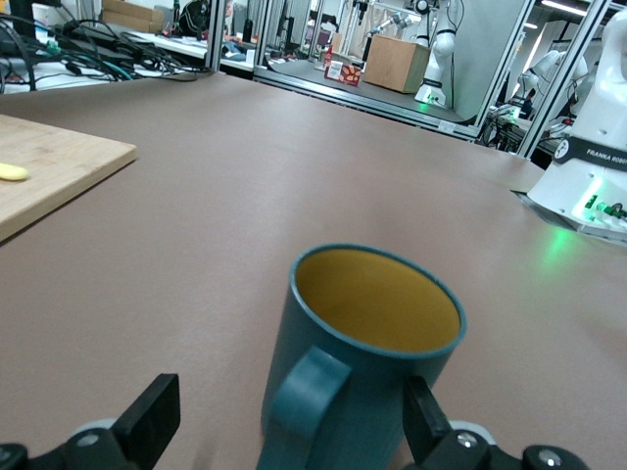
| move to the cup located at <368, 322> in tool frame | right 3.9 cm, up 1.3 cm and forward 4.4 cm |
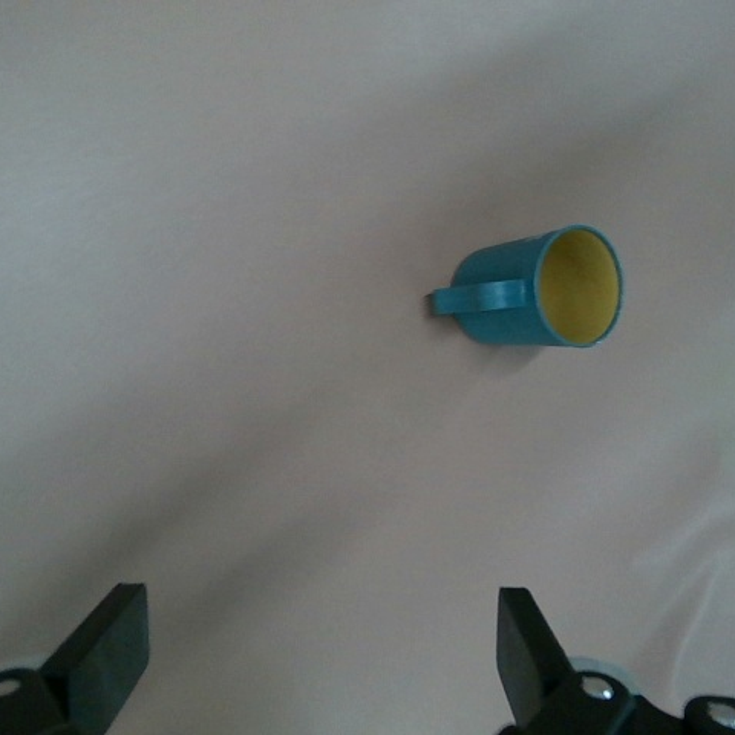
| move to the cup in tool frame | right 15.8 cm, up 9.0 cm and forward 26.8 cm |
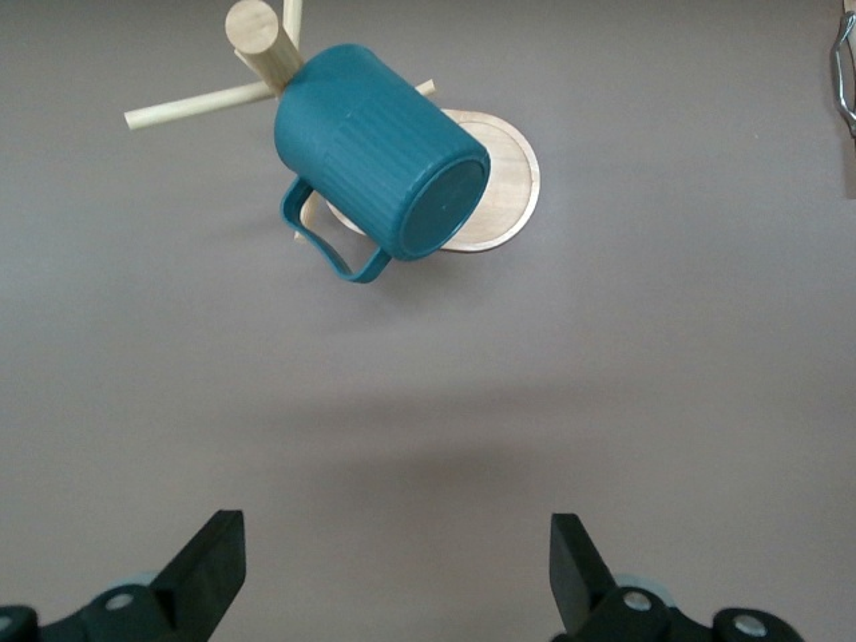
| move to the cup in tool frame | left 2.3 cm, up 14.6 cm and forward 10.5 cm |
